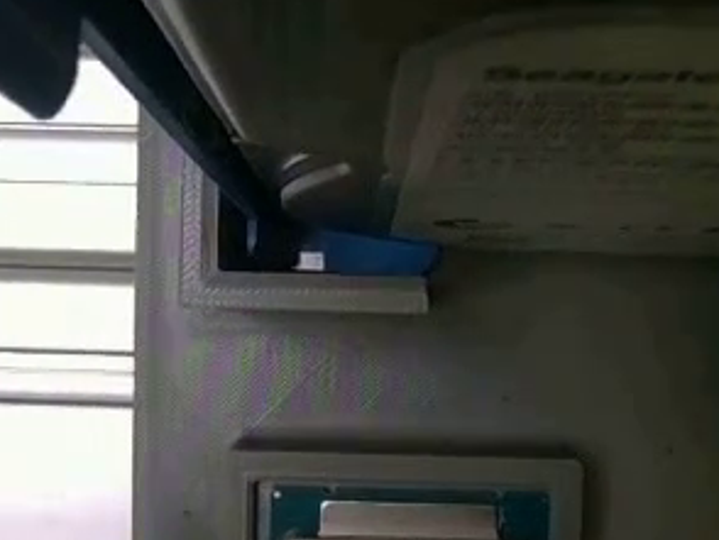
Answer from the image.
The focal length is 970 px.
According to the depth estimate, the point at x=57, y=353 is 7 in from the camera.
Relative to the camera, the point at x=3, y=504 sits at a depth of 7 in.
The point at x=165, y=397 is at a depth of 6 in.
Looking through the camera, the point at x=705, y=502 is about 6 in away.
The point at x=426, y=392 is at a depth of 6 in.
